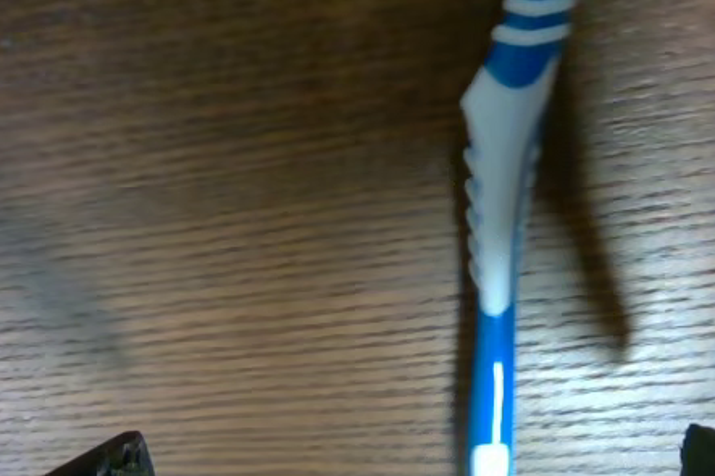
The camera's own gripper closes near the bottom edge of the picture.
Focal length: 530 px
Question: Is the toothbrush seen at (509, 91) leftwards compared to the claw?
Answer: no

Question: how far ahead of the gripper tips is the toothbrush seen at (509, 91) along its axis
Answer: roughly 7mm

